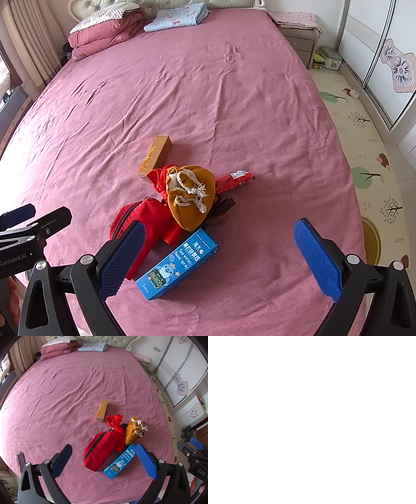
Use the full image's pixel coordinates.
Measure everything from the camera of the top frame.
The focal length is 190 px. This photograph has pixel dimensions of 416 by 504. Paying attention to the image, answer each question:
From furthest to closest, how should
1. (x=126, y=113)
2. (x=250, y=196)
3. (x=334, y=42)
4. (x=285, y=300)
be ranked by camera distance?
(x=334, y=42)
(x=126, y=113)
(x=250, y=196)
(x=285, y=300)

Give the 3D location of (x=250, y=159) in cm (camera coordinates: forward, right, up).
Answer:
(44.2, 10.1, 2.0)

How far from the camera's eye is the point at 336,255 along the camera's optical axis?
68mm

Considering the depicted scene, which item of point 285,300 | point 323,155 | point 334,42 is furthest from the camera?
point 334,42

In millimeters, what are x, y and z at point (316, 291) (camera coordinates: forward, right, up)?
(261, 210, -247)

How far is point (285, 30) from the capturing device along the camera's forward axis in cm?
117.7

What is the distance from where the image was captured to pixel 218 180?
1.299 ft

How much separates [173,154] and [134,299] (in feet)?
1.21

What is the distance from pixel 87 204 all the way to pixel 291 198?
52.2cm

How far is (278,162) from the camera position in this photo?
0.43 metres

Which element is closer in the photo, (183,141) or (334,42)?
(183,141)

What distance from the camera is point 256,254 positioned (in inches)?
12.91

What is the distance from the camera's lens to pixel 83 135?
588mm

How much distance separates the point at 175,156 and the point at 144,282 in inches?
12.33

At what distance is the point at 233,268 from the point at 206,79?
61.0 cm

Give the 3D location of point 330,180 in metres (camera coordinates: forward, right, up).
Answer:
(0.389, 0.302, -0.032)

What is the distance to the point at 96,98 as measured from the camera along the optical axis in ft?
2.32

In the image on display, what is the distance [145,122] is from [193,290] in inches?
19.29

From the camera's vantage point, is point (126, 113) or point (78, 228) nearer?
point (78, 228)

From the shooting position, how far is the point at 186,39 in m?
0.91

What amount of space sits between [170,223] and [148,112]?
0.40 metres

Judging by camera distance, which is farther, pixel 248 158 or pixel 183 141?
pixel 183 141

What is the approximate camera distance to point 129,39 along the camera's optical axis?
3.735 feet
